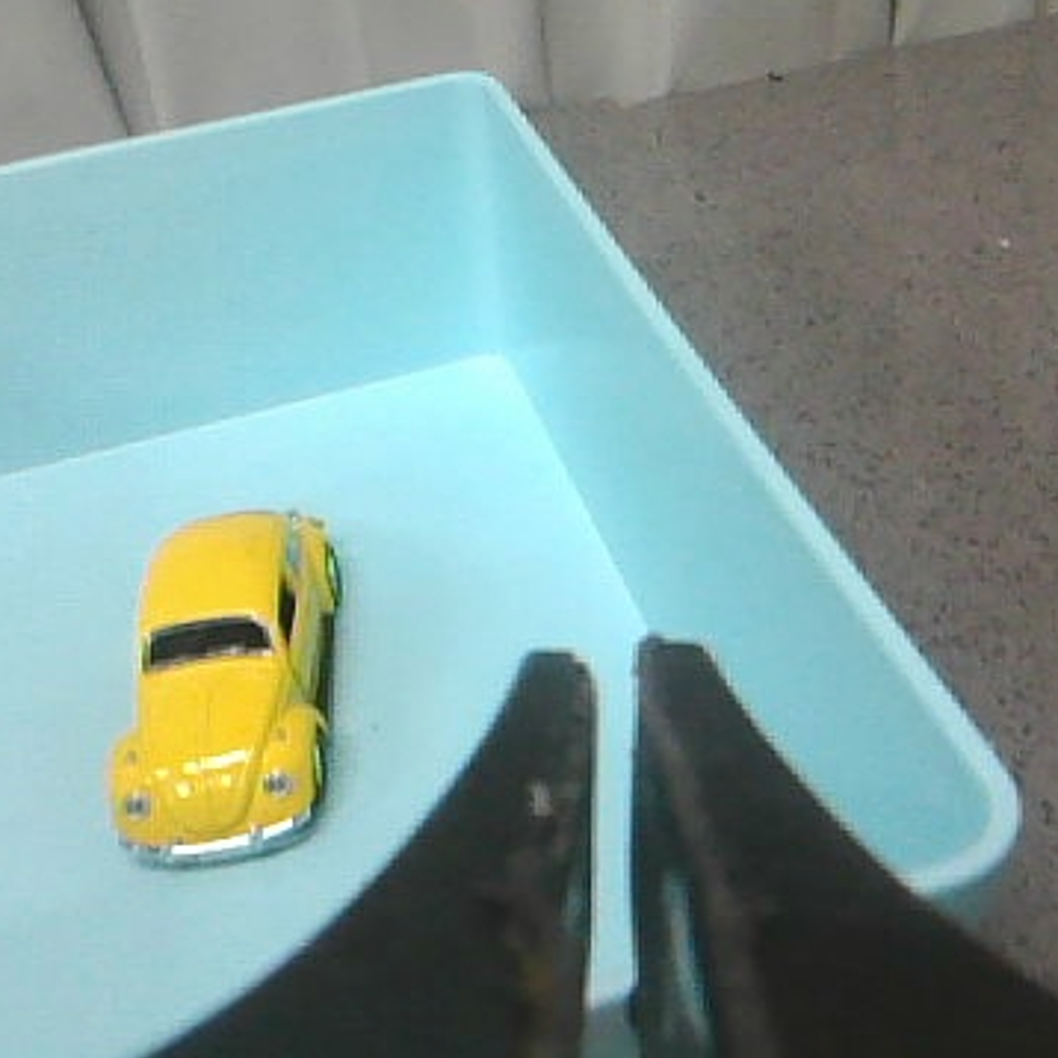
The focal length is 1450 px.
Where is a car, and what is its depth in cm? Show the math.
Position in the image: (223, 749)
Edge pixels: (211, 862), (240, 512)
Apparent span = sqrt((240 - 211)**2 + (862 - 512)**2) = 351 px
Real span ~ 8.7 cm
Depth = focal length * real span / apparent span = 1450 * 8.7 / 351 = 35.9 cm
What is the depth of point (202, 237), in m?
0.441
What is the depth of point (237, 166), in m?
0.433
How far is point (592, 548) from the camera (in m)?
0.410
